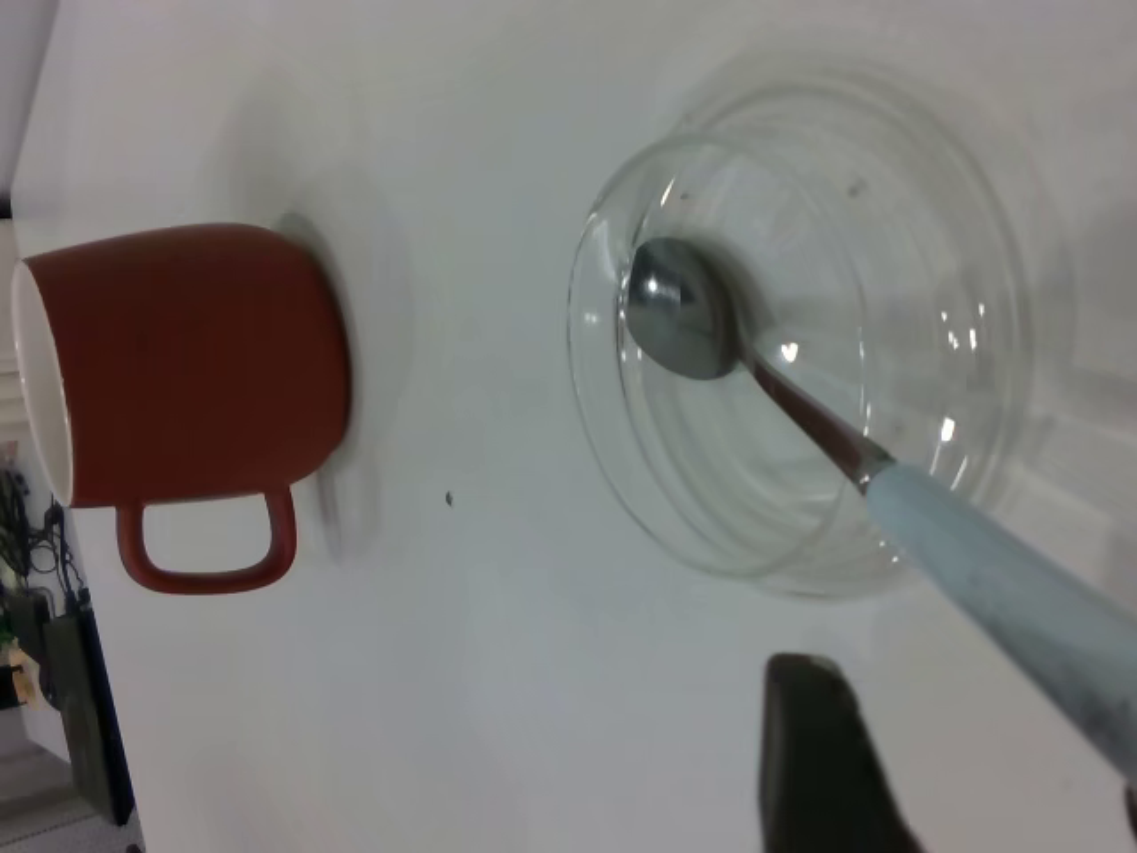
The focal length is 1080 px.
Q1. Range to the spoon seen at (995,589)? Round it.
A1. 0.12 meters

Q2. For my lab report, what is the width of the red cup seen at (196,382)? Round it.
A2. 0.11 meters

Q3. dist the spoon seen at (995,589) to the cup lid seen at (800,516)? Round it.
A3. 0.08 meters

